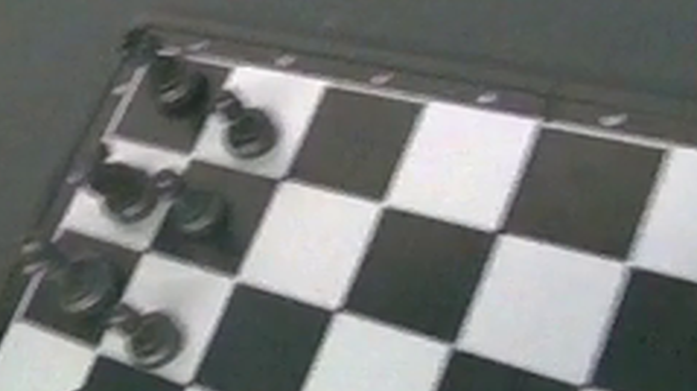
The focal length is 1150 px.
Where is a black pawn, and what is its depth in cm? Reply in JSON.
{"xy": [246, 126], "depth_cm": 31.9}
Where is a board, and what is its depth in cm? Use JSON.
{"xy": [517, 325], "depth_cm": 27.2}
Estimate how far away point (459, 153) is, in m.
0.298
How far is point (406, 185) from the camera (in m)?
0.301
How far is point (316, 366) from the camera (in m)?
0.290
